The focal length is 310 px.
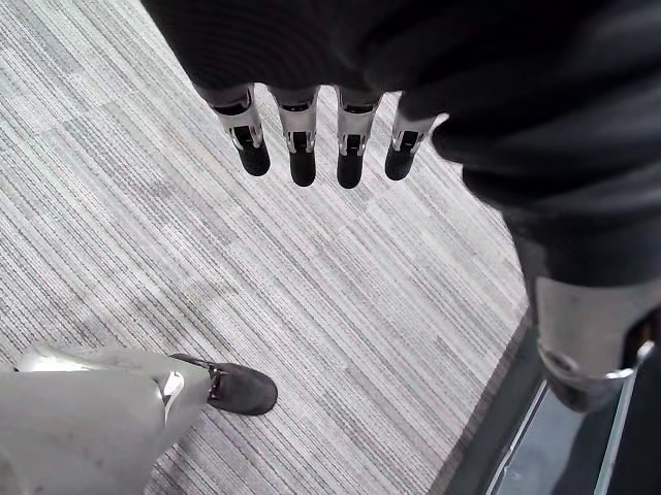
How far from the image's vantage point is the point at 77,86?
1.849 ft

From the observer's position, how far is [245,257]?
1.856ft

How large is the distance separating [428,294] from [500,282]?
20.5 centimetres

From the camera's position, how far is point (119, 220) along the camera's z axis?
1.724 ft

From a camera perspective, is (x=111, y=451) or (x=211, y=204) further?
(x=211, y=204)

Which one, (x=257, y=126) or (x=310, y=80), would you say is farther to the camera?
(x=257, y=126)

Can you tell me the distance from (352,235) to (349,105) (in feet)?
1.69

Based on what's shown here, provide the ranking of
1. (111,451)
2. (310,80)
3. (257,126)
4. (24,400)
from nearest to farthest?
(310,80) → (257,126) → (24,400) → (111,451)

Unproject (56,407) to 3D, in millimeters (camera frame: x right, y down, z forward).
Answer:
(-156, 83, 171)

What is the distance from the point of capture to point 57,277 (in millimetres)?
478

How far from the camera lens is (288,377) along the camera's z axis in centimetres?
53.1

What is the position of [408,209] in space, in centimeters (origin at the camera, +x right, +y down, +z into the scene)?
(15.5, -10.8, 71.3)

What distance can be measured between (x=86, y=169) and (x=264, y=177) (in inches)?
11.59

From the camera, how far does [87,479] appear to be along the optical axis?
6.79 inches

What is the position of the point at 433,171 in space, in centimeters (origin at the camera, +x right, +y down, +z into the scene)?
(22.9, -21.1, 77.5)

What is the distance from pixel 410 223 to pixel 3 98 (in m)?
0.77

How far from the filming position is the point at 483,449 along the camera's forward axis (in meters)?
0.54

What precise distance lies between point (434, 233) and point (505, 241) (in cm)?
20.9

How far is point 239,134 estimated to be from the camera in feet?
0.46

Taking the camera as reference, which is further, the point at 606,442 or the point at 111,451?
the point at 606,442

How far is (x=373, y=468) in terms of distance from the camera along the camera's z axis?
1.733 feet

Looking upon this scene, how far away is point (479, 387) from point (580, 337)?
64.8 cm

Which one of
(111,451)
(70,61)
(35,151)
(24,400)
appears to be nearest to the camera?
(24,400)
